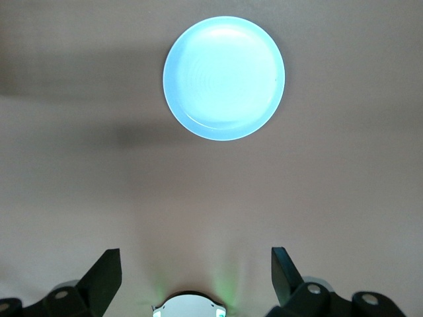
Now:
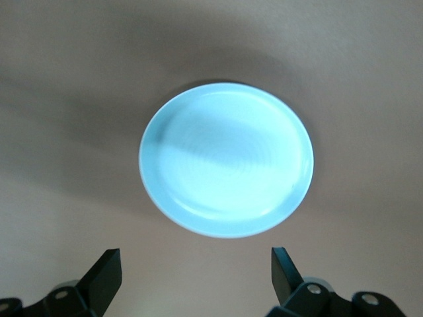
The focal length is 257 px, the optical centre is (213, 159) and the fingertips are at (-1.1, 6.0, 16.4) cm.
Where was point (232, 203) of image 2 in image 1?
[241, 109]
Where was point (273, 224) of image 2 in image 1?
[274, 110]
